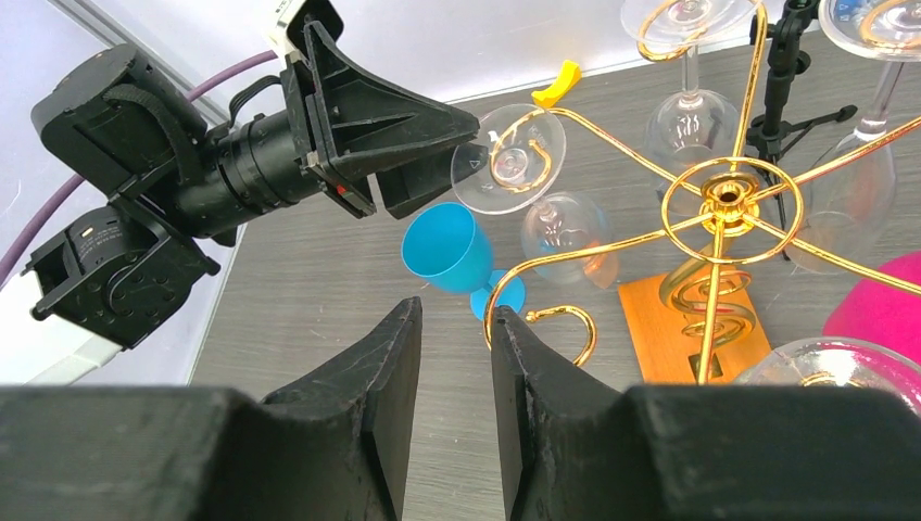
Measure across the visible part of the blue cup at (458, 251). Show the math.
True size ≈ 9.8 cm
Edges: (412, 224), (491, 271)
Size in the image = √((491 − 412)² + (271 − 224)²) = 92 px
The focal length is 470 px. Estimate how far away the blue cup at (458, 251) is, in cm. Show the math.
Distance = focal length × true size ÷ size in the image = 470 × 9.8 ÷ 92 = 50.1 cm
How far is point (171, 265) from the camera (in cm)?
28.0
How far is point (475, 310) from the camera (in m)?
0.608
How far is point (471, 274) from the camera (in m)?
0.478
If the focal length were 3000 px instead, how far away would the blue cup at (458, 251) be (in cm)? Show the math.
Distance = focal length × true size ÷ size in the image = 3000 × 9.8 ÷ 92 = 319.6 cm
